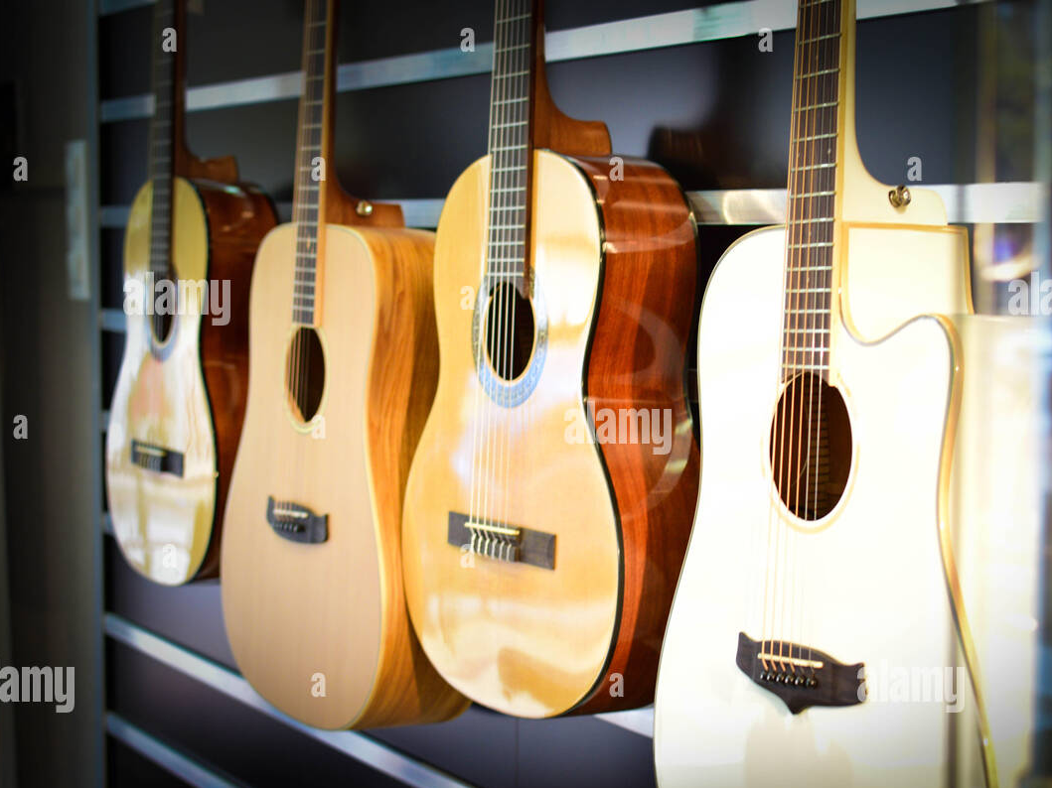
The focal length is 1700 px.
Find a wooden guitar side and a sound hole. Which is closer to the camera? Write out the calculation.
Wooden guitar side: pixel (643, 386), depth ≈ 132.5 cm
Sound hole: pixel (811, 446), depth ≈ 117.9 cm
Compare the depths: 117.9 < 132.5
Closer to the camera: sound hole
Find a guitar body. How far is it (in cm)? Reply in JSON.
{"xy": [820, 604], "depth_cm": 114.9}
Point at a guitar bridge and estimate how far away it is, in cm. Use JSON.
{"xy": [800, 674], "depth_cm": 115.8}
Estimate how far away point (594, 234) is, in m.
1.287
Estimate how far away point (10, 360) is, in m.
1.749
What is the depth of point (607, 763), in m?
1.550
